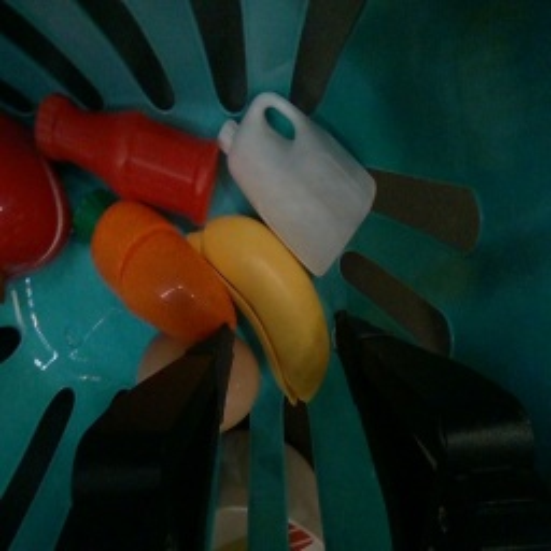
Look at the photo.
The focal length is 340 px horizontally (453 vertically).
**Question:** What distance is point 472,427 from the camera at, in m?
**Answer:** 0.072 metres

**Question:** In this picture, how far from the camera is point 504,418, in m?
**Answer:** 0.072 metres

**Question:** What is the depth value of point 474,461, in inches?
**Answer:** 2.8 inches

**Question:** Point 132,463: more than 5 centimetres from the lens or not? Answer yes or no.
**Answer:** yes

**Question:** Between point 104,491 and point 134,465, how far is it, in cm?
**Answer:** 0.7 centimetres

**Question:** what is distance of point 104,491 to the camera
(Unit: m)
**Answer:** 0.069 metres

